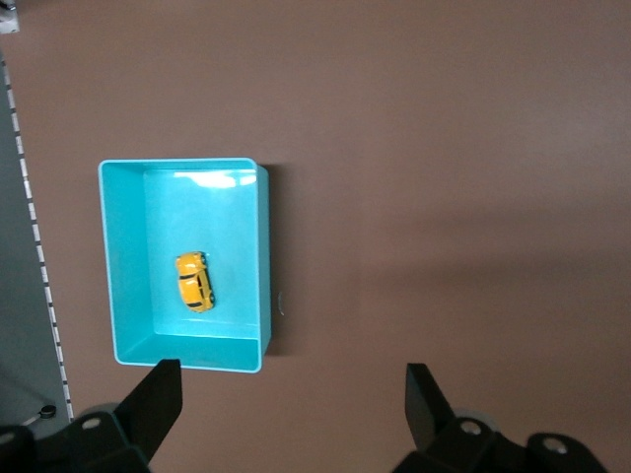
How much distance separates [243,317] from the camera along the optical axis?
68.0 centimetres

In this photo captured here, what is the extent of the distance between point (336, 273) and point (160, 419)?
524 millimetres

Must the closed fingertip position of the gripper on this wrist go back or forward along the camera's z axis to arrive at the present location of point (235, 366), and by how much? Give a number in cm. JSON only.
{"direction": "forward", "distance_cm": 41.7}

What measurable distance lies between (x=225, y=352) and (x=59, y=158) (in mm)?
456

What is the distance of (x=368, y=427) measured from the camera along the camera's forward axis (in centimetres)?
68.0

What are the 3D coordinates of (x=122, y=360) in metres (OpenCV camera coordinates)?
(-0.311, 0.190, 0.602)

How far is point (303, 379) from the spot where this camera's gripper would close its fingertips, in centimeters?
55.0

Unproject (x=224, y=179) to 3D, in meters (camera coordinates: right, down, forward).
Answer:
(-0.160, -0.104, 0.649)

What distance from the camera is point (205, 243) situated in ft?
2.199

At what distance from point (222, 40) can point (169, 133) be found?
17.6 cm

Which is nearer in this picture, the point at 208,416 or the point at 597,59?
the point at 597,59

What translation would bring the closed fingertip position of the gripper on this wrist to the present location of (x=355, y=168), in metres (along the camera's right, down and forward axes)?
(0.070, -0.179, 0.456)

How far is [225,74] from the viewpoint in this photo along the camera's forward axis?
623 mm

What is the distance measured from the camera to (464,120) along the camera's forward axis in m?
0.592

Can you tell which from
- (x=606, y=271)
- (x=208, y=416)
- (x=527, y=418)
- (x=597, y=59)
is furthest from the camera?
(x=208, y=416)

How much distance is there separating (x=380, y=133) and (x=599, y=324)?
1.540ft

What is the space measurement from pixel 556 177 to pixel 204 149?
0.568 meters

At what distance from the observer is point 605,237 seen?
0.591m

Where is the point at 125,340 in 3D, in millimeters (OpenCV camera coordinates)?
(-313, 162, 616)

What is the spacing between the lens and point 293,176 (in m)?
0.634

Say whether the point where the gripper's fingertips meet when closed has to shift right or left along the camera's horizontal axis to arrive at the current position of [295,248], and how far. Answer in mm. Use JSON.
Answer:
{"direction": "left", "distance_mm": 29}

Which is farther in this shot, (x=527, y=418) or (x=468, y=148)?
(x=527, y=418)

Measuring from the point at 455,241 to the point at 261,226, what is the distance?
12.25 inches

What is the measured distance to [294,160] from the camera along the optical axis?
63.0cm

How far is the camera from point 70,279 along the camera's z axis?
0.708 metres

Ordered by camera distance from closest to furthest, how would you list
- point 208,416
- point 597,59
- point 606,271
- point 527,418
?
point 597,59 < point 606,271 < point 527,418 < point 208,416
